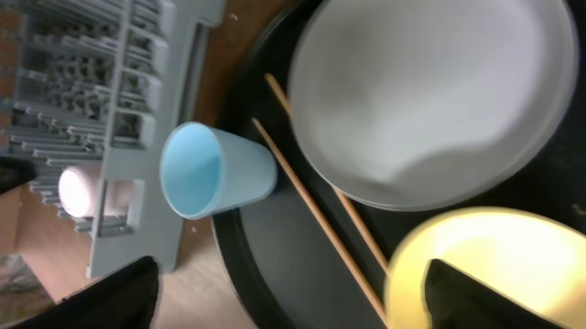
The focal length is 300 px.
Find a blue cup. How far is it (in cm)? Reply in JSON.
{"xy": [233, 169], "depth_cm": 22.9}
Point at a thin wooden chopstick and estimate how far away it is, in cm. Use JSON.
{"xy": [359, 223], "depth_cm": 24.2}
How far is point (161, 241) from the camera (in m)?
0.359
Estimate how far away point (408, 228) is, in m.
0.225
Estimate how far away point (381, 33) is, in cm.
23.8
